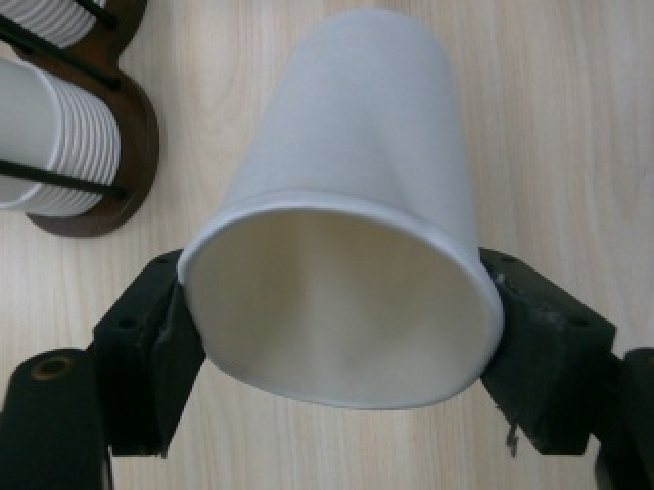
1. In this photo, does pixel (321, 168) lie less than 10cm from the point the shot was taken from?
yes
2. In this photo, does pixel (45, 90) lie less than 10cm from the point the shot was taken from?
no
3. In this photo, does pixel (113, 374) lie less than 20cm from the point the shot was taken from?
yes
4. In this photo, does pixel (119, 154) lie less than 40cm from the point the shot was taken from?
yes
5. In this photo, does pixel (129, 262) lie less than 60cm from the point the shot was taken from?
yes
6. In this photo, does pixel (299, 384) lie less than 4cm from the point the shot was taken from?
no
